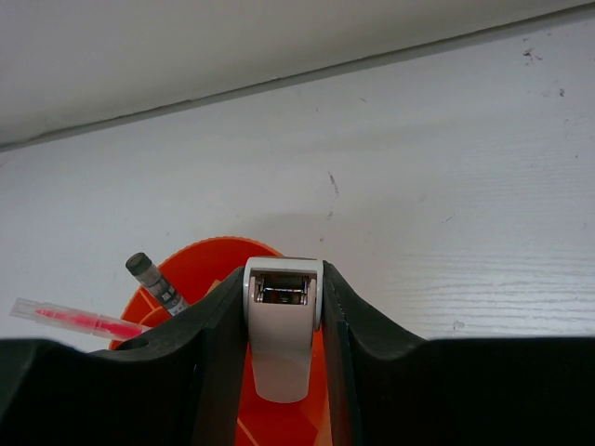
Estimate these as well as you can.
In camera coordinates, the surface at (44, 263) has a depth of 460 millimeters.
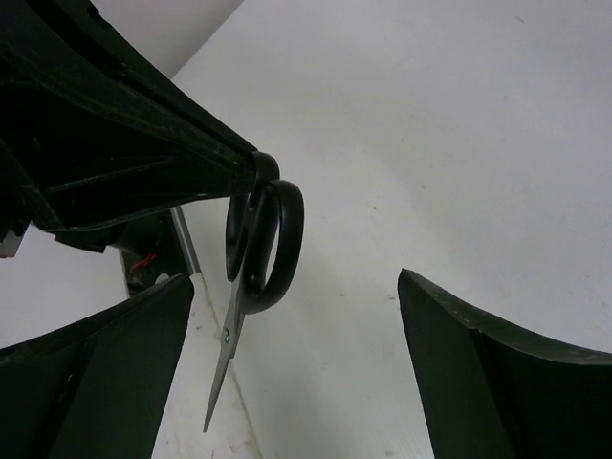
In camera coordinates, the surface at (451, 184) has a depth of 327 millimeters.
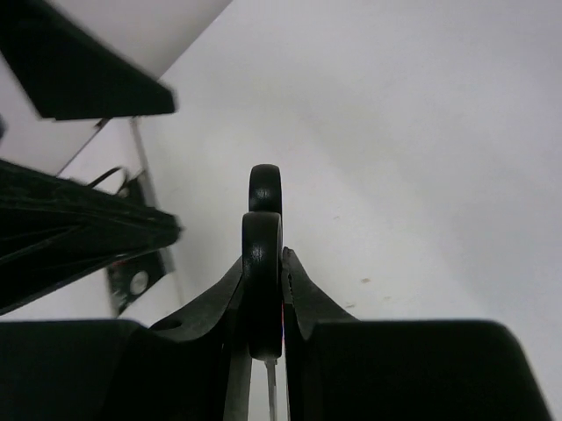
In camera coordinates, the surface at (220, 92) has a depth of 524 millimeters.
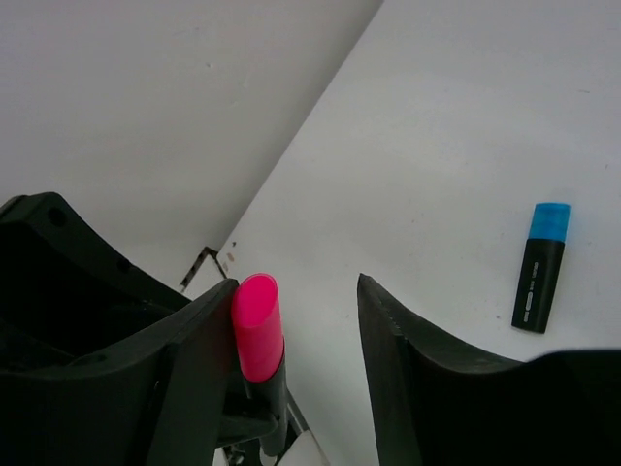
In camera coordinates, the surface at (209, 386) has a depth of 99 millimeters.
